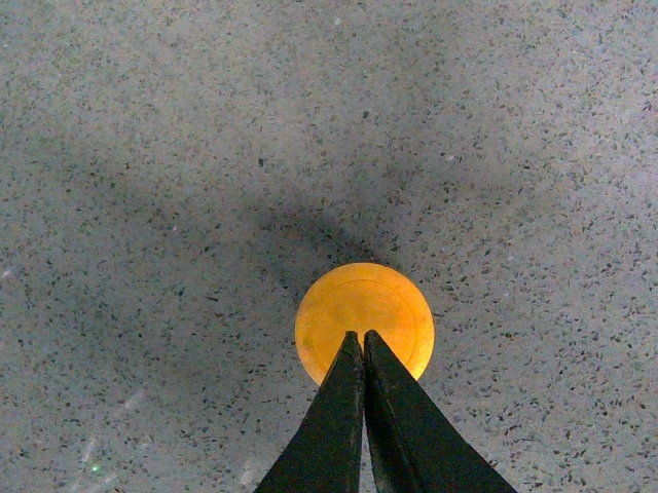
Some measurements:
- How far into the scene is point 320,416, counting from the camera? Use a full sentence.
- Seen from the camera, point 320,416 lies at a depth of 7 cm.
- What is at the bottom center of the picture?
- Dark pointed gripper fingers
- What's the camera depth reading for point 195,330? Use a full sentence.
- Seen from the camera, point 195,330 lies at a depth of 19 cm.
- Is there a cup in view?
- No, there is no cup.
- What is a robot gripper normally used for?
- It is used for grasping and moving objects.
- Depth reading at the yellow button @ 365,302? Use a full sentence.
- From the lens, the yellow button @ 365,302 is about 11 cm away.
